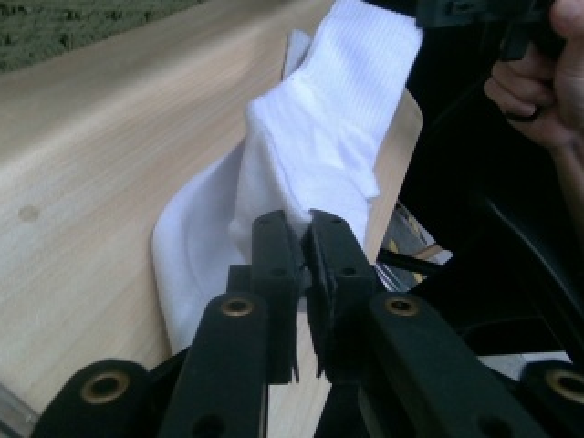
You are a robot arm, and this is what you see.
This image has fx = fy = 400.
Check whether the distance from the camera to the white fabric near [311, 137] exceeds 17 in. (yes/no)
No.
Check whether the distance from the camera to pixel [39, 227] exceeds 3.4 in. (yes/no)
Yes.
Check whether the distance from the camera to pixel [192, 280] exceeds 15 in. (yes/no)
No.
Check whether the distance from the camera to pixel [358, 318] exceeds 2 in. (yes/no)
Yes.
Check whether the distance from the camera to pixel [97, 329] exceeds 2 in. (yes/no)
Yes.
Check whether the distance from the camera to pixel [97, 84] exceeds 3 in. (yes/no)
Yes.
